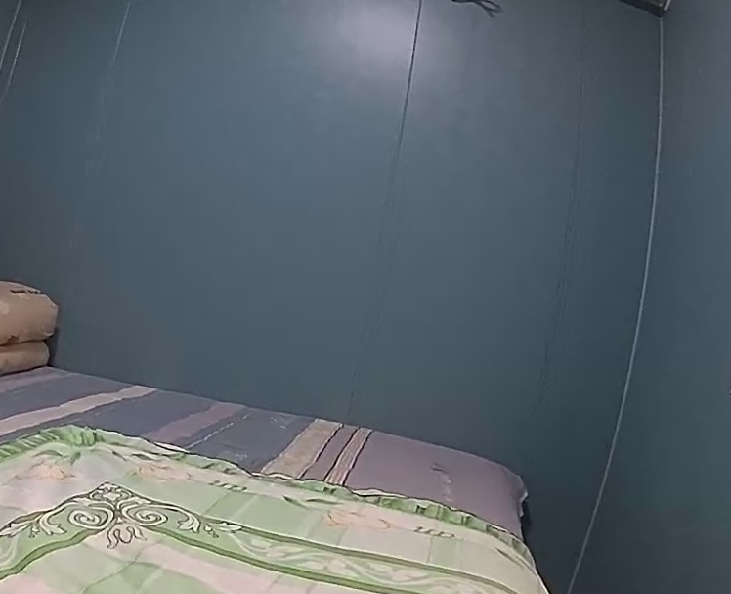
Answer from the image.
The camera is separated from pixel x=467, y=263 by 1.9 metres.
Looking through the camera, pixel x=219, y=22 is about 2.1 metres away.
Depth comparison of pixel x=55, y=275 and pixel x=626, y=138: the farther is pixel x=55, y=275.
Seen from the camera, pixel x=64, y=269 lies at a depth of 2.2 metres.
Looking through the camera, pixel x=406, y=30 is about 2.0 metres away.
Measured from the camera, pixel x=323, y=63 is 2.1 metres away.
Measured point to point, pixel x=64, y=269 and pixel x=406, y=30 are 1.6 metres apart.
